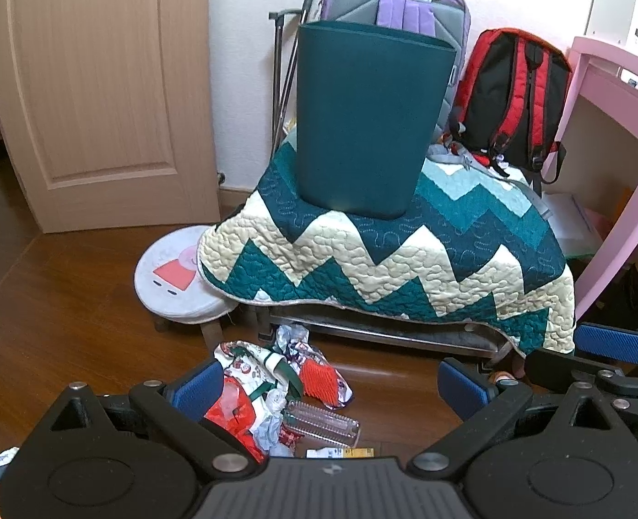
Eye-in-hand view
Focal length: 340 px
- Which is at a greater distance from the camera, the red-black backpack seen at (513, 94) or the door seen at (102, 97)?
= door
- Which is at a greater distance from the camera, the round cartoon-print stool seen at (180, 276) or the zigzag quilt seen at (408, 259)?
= round cartoon-print stool
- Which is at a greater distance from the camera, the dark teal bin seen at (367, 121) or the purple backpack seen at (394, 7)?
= purple backpack
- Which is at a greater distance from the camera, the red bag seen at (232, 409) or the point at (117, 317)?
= point at (117, 317)
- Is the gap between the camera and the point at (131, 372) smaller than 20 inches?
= Nope
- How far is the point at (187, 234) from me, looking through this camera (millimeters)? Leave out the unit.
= 817
